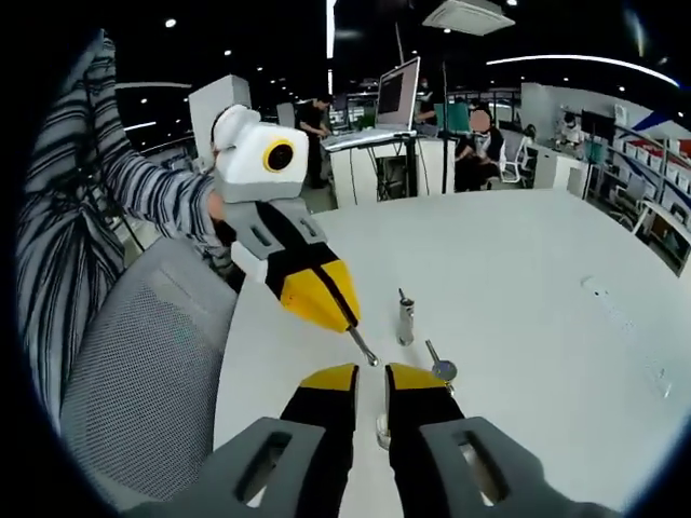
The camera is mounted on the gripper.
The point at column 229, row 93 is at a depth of 100 in.
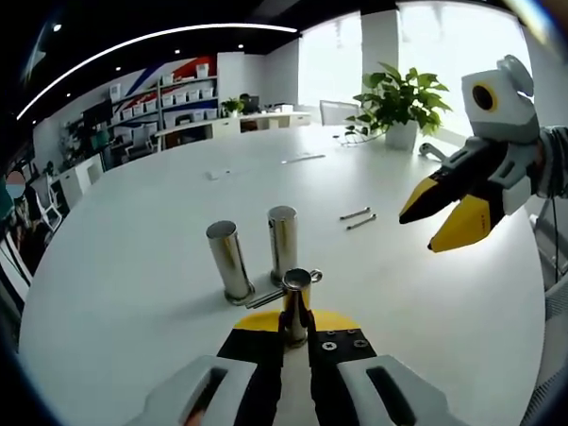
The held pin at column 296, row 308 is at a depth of 4 in.
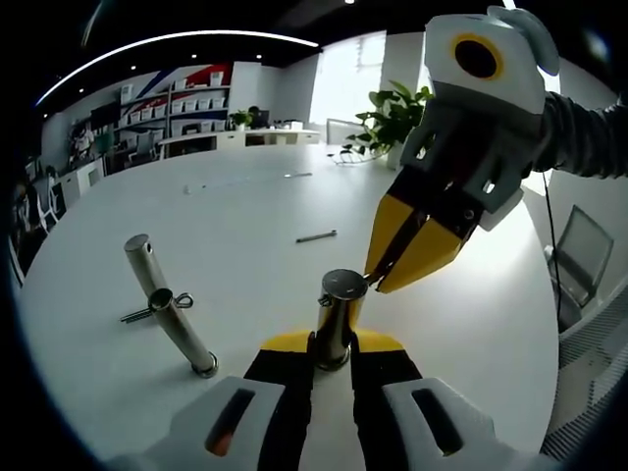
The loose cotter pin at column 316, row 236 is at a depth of 10 in.
